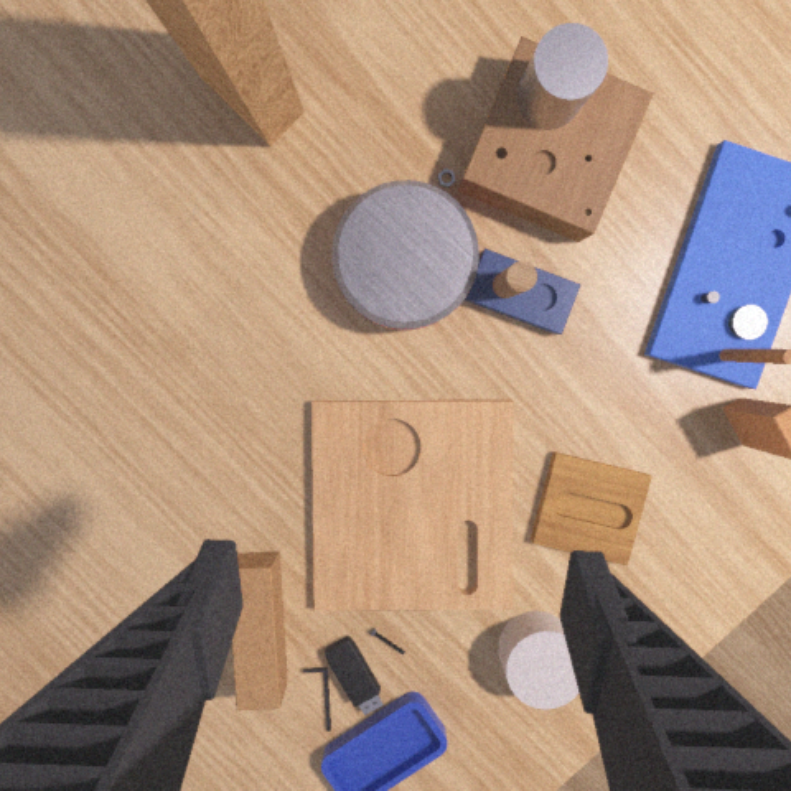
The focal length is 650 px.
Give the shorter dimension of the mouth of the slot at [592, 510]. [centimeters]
1.6
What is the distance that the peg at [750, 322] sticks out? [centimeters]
0.6
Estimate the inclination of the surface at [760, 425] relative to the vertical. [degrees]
0
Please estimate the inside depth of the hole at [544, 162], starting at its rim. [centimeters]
0.4
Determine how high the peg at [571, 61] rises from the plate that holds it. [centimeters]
4.6
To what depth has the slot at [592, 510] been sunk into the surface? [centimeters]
0.5
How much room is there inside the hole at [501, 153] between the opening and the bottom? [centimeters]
0.7
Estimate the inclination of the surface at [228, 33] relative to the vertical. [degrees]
0
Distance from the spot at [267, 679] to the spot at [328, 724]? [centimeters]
6.4
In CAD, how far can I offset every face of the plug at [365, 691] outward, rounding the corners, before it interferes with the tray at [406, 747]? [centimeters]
0.5
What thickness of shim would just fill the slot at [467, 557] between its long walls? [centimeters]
1.3
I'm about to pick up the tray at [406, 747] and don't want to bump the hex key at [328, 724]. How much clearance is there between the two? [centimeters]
0.7
